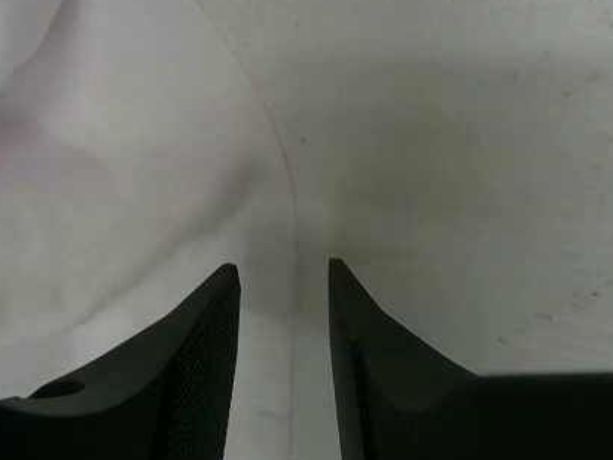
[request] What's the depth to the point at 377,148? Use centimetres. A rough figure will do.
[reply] The camera is 14cm from the point at 377,148.
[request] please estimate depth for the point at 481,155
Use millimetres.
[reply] Depth: 131mm.
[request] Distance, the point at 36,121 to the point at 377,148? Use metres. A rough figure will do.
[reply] Approximately 0.11m.
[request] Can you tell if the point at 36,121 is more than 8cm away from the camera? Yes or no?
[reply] Yes.
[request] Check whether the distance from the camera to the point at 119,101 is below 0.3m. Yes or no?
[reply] Yes.
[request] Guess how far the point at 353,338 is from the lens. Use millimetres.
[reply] 96mm.
